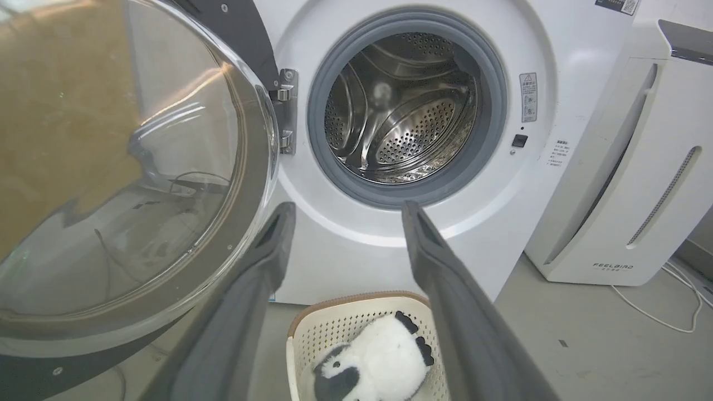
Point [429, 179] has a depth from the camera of 0.551 meters.
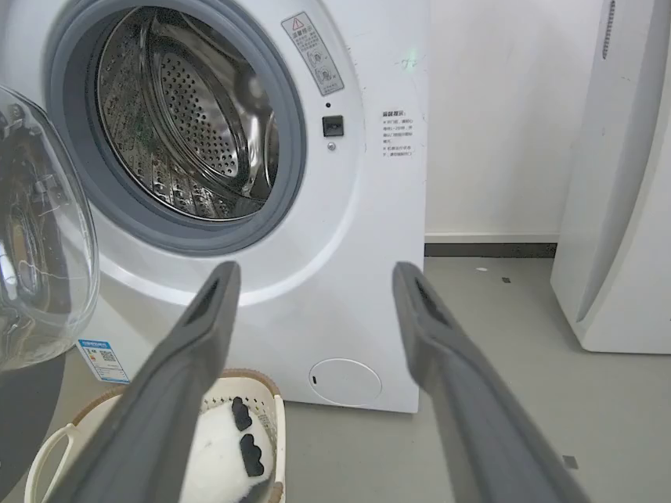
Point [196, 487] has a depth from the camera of 0.463 meters.
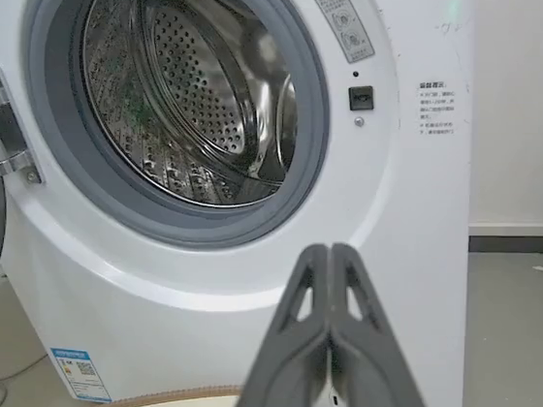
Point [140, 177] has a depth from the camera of 0.664 meters.
